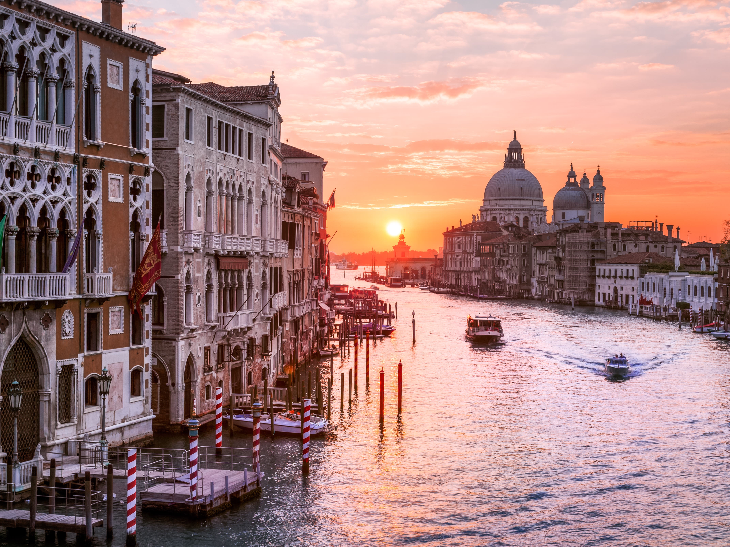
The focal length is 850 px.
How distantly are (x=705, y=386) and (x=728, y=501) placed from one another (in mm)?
20228

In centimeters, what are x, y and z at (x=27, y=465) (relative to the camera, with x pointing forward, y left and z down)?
(1885, 744, 422)

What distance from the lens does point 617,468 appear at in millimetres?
25548

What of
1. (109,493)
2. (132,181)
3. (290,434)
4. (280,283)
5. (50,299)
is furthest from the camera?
(280,283)

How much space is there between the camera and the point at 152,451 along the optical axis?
23.7 m

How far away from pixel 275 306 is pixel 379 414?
667 centimetres

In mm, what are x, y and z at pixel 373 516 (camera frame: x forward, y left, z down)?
(20453, -205, 5840)

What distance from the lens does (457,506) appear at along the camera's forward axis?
21.5 meters

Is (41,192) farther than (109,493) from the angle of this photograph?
Yes

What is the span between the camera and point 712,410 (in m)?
35.2

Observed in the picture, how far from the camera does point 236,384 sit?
31.7 m

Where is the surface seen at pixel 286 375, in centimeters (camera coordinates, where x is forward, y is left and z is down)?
(3809, 352, 455)

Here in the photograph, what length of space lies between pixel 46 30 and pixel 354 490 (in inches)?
543

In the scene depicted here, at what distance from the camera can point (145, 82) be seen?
2422 centimetres

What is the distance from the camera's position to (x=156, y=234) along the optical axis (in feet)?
77.3

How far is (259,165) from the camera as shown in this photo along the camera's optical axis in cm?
3363

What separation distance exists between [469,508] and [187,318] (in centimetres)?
1110

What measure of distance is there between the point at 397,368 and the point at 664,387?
14.4m

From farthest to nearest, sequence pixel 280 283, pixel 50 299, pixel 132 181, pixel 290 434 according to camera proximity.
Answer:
1. pixel 280 283
2. pixel 290 434
3. pixel 132 181
4. pixel 50 299

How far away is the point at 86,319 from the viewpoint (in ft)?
72.6

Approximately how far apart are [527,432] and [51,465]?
17.6 metres

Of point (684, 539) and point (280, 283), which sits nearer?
point (684, 539)

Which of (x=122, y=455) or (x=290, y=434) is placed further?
(x=290, y=434)
